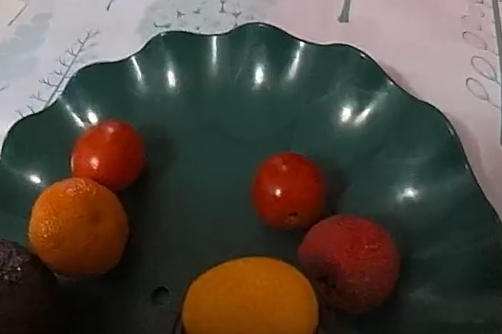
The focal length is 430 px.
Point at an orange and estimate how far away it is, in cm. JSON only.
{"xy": [78, 223], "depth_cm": 15.1}
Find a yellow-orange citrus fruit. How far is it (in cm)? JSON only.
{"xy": [252, 309], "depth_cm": 10.4}
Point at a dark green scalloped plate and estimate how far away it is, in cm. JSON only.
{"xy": [212, 105], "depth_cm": 19.0}
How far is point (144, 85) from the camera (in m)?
0.199
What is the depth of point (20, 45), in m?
0.286
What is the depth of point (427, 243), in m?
0.138
